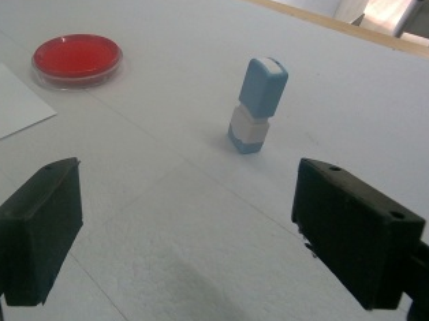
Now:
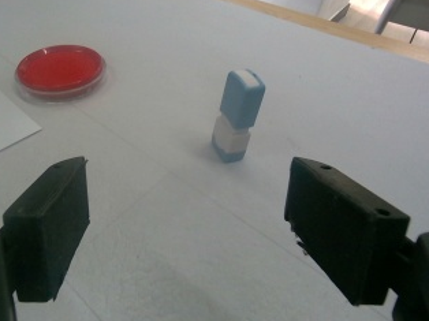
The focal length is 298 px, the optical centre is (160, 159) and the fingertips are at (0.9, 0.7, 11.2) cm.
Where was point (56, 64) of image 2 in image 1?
[73, 52]
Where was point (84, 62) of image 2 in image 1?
[101, 50]
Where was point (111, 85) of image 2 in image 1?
[127, 74]
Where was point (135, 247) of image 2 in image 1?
[149, 233]
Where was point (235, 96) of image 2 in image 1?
[257, 84]
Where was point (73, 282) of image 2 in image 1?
[84, 262]
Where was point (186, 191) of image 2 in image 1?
[202, 180]
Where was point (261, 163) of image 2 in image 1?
[279, 156]
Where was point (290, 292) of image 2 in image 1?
[309, 285]
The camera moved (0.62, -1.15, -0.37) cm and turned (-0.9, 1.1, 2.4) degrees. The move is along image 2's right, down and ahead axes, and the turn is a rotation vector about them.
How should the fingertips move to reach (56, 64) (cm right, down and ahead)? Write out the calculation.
Same point in image 1: (73, 52)
Lens distortion: small
Corrected for the turn = (73, 52) rotated by (0.9, -1.1, -2.4) degrees = (62, 50)
Disparity in y = 50 - 64 = -14 px
Pixels from centre = 50 - 159 = -109 px
Depth = (focal length * move down - pixels from centre * move ahead) / disparity = (298 * (-1.15) - (-109) * (-0.37)) / (-14) = (-342.7 - 40.33) / (-14) = -383.03 / (-14) = 27.4 cm
Right of the camera = (x - centre x) * depth / focal length = (56 - 160) * 27.4 / 298 = -9.6 cm
Down from the camera = (y - centre y) * depth / focal length = (64 - 159) * 27.4 / 298 = -8.7 cm
Offset = (right, down, depth) - fingertips = (-9.6, -8.7, 27.4) - (0.9, 0.7, 11.2) = (-10.5, -9.4, 16.2) cm
Between the fingers? no
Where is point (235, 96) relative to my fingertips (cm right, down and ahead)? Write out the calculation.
Same point in image 1: (257, 84)
Lens distortion: small
Corrected for the turn = (257, 84) rotated by (0.9, -1.1, -2.4) degrees = (248, 76)
Disparity in y = 76 - 96 = -20 px
Pixels from centre = 76 - 159 = -83 px
Depth = (focal length * move down - pixels from centre * move ahead) / disparity = (298 * (-1.15) - (-83) * (-0.37)) / (-20) = (-342.7 - 30.71) / (-20) = -373.41 / (-20) = 18.7 cm
Right of the camera = (x - centre x) * depth / focal length = (235 - 160) * 18.7 / 298 = 4.7 cm
Down from the camera = (y - centre y) * depth / focal length = (96 - 159) * 18.7 / 298 = -4.0 cm
Offset = (right, down, depth) - fingertips = (4.7, -4.0, 18.7) - (0.9, 0.7, 11.2) = (3.8, -4.7, 7.5) cm
Between the fingers? no
